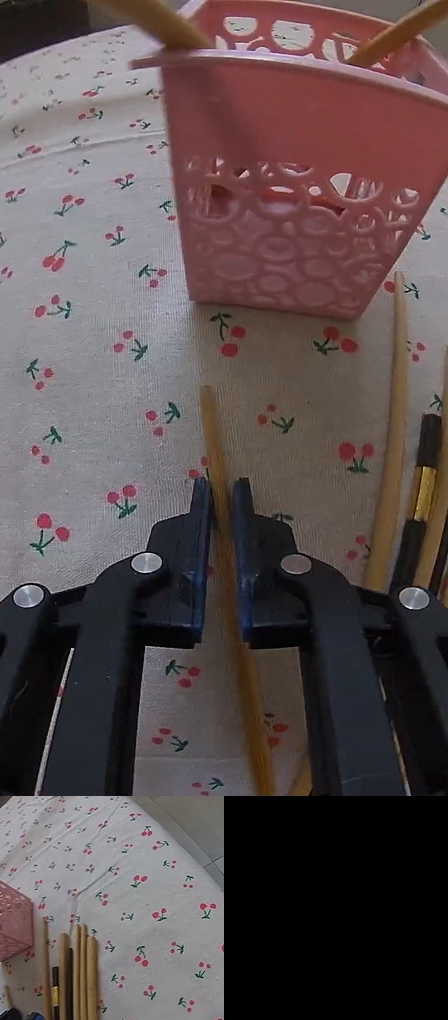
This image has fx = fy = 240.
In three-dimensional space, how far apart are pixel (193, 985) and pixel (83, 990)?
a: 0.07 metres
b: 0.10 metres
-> b
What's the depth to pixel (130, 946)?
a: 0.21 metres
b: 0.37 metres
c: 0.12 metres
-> a
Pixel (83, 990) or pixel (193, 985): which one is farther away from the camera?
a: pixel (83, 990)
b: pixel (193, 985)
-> a
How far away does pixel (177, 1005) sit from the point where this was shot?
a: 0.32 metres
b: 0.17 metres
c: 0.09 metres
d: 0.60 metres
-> b
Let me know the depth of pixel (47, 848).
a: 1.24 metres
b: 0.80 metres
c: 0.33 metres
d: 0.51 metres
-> c
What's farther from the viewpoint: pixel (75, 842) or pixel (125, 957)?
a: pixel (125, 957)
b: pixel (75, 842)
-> b
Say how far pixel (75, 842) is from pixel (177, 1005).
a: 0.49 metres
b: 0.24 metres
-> b
